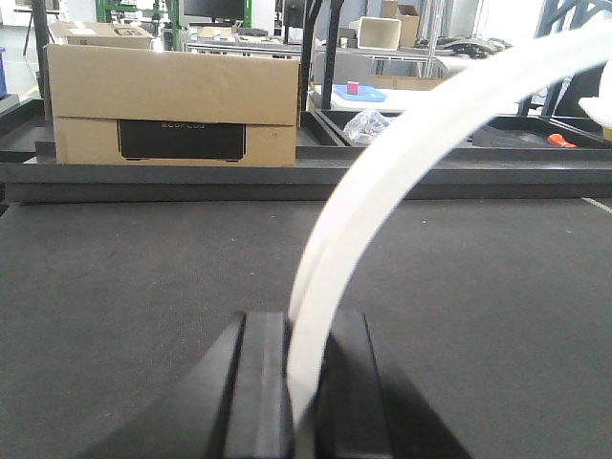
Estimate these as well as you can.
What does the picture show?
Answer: A curved white strip stands out in front of a dark gray surface, with a cardboard box and other items behind it.
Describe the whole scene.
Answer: A plain dark gray surface fills most of the view, with a blurry curved white strip sweeping across it from the bottom to the upper right. Behind a dark raised edge there is a brown cardboard box, a clear plastic bag and some other items. Bright windows and a dark screen are visible in the background.
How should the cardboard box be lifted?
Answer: With support from both sides.
Quick sanity check: the curved white pipe at column 382, row 182 more than 4 centimeters out from the camera? Return JSON.
Answer: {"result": true}
